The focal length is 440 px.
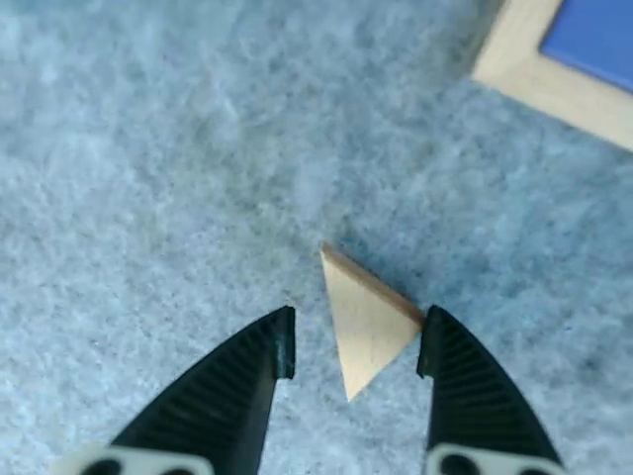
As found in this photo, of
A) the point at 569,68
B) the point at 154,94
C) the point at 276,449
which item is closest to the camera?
the point at 569,68

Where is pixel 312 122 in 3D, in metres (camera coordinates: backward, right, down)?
(-0.112, -0.004, -0.029)

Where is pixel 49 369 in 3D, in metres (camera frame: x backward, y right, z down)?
(-0.151, -0.094, 0.044)

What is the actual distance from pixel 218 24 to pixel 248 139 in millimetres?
27

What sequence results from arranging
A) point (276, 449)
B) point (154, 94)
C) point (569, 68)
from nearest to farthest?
point (569, 68)
point (154, 94)
point (276, 449)

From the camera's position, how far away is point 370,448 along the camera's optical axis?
0.145m

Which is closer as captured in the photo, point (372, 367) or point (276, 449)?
point (372, 367)

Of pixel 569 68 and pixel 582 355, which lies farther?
pixel 582 355

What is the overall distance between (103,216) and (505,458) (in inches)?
4.59

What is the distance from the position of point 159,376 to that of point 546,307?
0.392 ft

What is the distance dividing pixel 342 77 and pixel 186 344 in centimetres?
9.3

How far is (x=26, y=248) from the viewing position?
13.5 centimetres

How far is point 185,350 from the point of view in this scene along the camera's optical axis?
0.142 metres

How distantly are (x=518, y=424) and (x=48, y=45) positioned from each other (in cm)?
13.8

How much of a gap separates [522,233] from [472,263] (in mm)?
15

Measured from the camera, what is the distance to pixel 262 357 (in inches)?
4.07

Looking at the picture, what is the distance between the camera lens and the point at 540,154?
0.108 meters

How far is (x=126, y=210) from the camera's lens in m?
0.127

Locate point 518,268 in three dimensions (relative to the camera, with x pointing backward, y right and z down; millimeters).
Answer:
(-118, 50, 8)

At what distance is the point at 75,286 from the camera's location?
0.453 ft

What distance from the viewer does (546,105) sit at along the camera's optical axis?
97 millimetres

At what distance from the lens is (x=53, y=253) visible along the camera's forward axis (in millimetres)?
135
